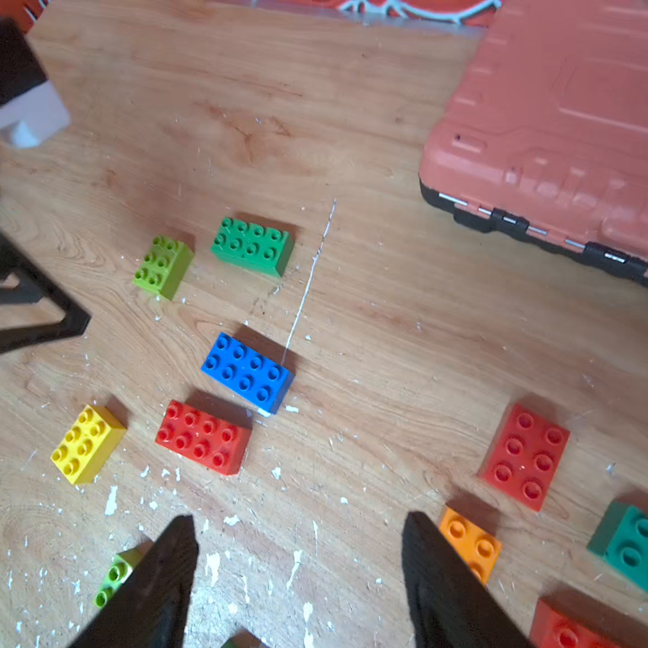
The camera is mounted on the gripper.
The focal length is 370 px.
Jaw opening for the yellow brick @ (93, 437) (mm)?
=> 36 mm.
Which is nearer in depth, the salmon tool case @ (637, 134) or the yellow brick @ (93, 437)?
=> The salmon tool case.
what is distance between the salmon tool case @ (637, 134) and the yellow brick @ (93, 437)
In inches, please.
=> 16.3 in.
